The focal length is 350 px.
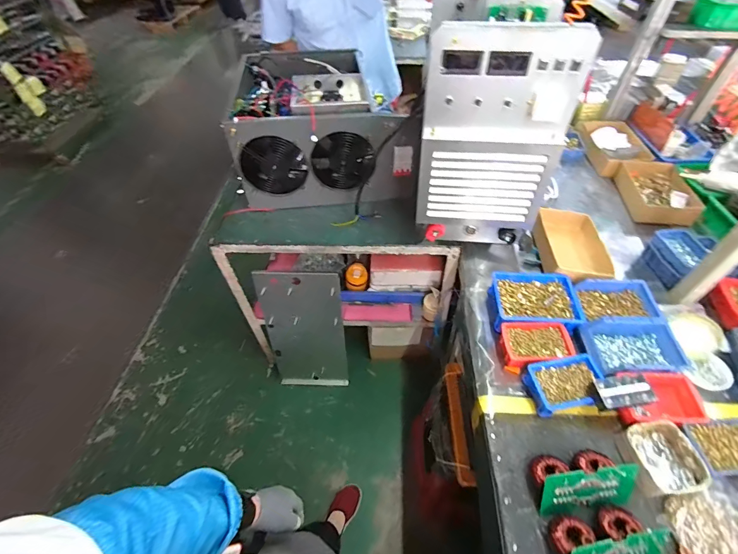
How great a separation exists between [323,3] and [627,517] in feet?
5.414

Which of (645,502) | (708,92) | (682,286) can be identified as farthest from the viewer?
(708,92)

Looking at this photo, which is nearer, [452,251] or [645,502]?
[645,502]

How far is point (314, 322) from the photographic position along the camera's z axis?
134.4 centimetres

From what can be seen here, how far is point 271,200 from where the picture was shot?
115.1cm

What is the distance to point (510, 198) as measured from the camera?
0.853 m

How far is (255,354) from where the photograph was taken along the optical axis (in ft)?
5.378

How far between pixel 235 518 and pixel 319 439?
96.7 centimetres

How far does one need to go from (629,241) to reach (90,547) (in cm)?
141.0

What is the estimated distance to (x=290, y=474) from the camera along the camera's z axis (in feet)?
4.274

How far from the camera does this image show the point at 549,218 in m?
1.066

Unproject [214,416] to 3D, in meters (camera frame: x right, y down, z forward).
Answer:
(-0.625, 0.566, 1.449)

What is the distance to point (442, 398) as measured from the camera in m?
1.022

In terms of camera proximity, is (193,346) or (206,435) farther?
(193,346)

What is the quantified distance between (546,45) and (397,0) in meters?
2.231

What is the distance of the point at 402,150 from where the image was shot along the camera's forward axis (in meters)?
1.071

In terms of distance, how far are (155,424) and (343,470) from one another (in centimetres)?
77.1

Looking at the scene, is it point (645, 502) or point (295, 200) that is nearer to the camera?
point (645, 502)

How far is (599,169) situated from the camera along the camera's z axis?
1.238 metres

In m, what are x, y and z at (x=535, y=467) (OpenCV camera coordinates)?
(0.303, 0.345, 0.620)

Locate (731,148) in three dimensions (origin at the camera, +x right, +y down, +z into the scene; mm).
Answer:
(638, -226, 594)

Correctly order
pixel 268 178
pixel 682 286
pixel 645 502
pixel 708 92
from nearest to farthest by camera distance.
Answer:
pixel 645 502 → pixel 682 286 → pixel 268 178 → pixel 708 92

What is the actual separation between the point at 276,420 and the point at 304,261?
0.650m
